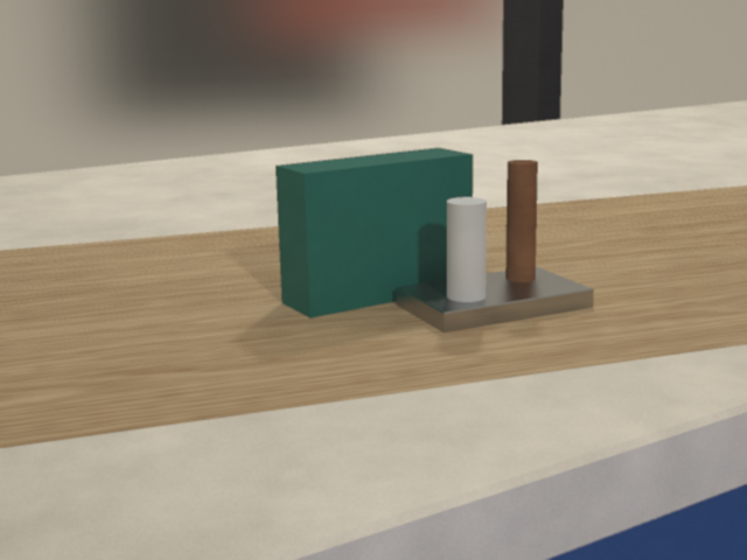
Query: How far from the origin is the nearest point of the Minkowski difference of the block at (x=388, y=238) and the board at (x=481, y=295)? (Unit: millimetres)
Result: ~4mm
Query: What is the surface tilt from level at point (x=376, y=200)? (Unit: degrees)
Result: ~90 deg
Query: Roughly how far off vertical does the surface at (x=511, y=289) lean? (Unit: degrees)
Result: ~90 deg
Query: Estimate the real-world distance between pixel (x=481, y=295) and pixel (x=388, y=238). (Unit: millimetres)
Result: ~49mm
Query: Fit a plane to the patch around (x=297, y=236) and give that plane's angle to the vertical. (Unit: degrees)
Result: ~0 deg
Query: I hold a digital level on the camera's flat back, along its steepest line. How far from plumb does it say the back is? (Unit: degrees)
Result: ~15 deg
